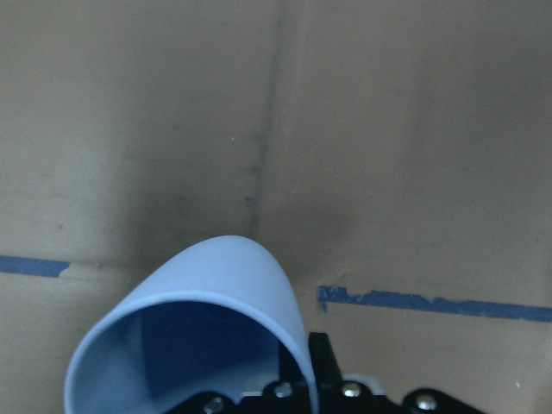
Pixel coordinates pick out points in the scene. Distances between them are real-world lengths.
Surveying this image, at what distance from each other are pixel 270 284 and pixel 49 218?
14.2 centimetres

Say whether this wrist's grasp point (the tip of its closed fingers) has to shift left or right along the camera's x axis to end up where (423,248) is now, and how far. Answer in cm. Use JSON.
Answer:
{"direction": "right", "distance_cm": 7.8}

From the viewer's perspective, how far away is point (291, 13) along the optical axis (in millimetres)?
224

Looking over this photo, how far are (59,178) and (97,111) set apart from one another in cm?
4.4

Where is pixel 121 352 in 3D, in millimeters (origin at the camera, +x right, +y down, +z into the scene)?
(-68, 63, 172)

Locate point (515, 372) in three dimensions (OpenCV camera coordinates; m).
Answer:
(0.157, 0.111, 0.265)

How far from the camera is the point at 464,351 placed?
0.260m

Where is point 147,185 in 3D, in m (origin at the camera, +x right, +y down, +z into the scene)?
(-0.076, -0.012, 0.231)

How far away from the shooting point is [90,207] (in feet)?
0.754

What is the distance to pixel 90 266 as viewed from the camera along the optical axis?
0.234 metres

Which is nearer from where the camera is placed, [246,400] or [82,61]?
[246,400]

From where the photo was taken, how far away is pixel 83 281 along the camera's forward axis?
0.235m

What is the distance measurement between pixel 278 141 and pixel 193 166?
5.1 centimetres

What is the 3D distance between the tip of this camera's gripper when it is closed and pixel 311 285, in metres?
0.086

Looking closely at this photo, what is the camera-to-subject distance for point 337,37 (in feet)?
0.747

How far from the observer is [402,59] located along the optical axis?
23.2cm

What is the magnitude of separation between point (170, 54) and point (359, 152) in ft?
0.397

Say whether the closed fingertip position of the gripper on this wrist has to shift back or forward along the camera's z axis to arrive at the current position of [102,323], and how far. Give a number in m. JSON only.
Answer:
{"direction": "back", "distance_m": 0.019}

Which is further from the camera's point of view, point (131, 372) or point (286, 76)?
point (286, 76)

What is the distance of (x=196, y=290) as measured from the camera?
137mm

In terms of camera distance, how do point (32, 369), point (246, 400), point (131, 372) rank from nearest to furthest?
point (246, 400) < point (131, 372) < point (32, 369)

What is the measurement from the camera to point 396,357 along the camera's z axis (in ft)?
0.842

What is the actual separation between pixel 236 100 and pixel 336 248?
10.6cm

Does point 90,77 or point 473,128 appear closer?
point 90,77

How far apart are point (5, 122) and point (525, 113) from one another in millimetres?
302

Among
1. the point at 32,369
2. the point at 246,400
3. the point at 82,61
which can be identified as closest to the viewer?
the point at 246,400

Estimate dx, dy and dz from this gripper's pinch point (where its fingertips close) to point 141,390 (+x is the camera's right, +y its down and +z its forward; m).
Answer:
(-0.073, 0.023, 0.015)
